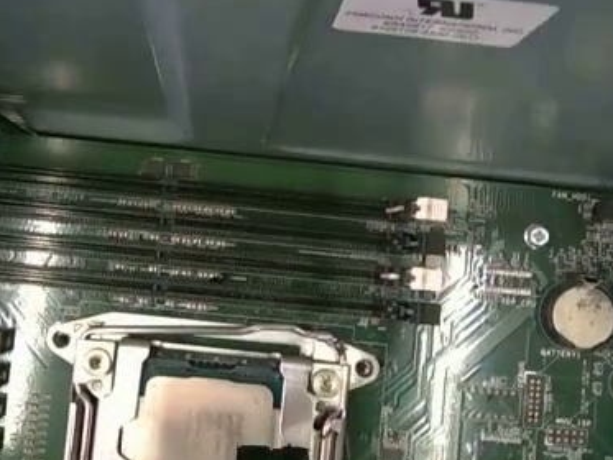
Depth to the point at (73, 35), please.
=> I'd estimate 0.121 meters.
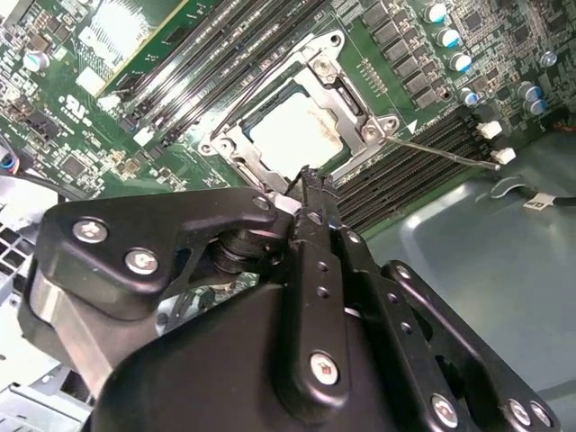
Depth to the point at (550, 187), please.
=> I'd estimate 0.184 meters.
